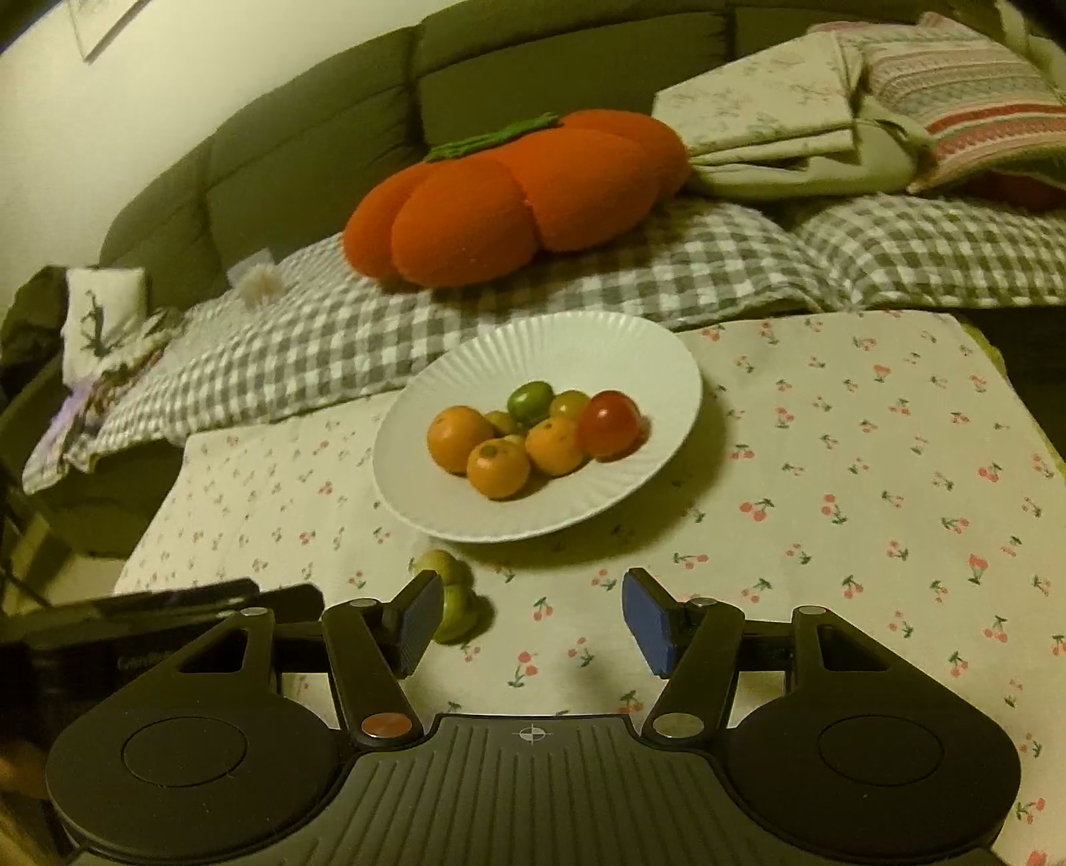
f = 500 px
For the red tomato, the width is 3.3 centimeters.
The photo places the white plate at a depth of 34.6 centimeters.
For the red tomato versus the large orange pumpkin cushion, closer to the camera is the red tomato.
